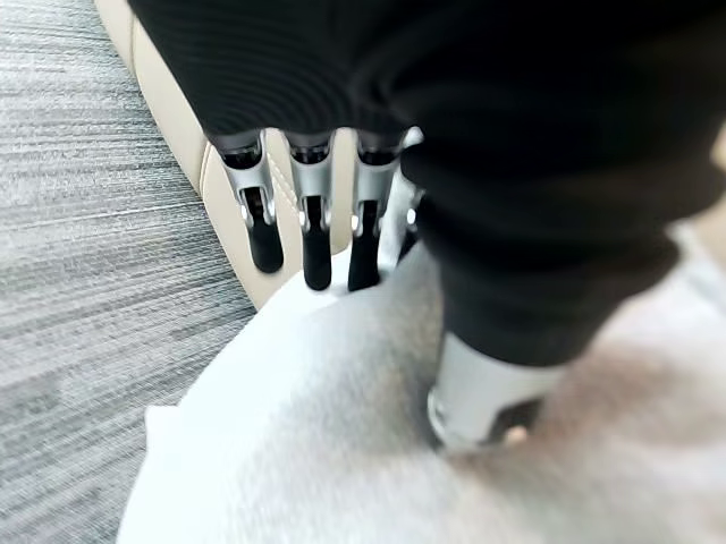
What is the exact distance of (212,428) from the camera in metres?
0.098

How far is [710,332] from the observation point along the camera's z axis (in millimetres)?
85

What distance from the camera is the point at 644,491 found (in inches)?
2.29

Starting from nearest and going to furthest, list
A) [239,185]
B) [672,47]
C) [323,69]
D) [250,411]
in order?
[672,47] → [323,69] → [250,411] → [239,185]

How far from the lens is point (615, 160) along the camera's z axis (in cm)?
4.4

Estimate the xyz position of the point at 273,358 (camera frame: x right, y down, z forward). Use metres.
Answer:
(-0.028, 0.019, 0.101)

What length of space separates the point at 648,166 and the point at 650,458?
0.161 feet

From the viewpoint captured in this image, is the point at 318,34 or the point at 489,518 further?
the point at 489,518

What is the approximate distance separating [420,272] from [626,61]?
0.223 ft

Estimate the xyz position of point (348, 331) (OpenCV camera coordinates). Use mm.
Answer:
(-6, 11, 102)

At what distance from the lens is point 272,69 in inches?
2.56

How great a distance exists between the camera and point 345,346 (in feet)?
0.328

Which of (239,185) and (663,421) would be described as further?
(239,185)

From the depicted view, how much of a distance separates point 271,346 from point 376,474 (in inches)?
1.77

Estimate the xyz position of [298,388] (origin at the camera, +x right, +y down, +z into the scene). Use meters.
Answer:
(-0.020, 0.026, 0.096)

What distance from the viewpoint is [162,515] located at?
0.294 ft

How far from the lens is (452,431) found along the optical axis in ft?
0.251

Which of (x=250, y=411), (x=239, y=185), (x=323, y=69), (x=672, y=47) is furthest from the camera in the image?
(x=239, y=185)

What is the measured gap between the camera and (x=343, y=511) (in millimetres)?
85

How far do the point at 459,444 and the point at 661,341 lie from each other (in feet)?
0.152

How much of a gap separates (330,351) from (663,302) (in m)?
0.085

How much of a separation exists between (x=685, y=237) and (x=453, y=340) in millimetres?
97

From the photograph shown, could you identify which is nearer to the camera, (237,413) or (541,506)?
(541,506)
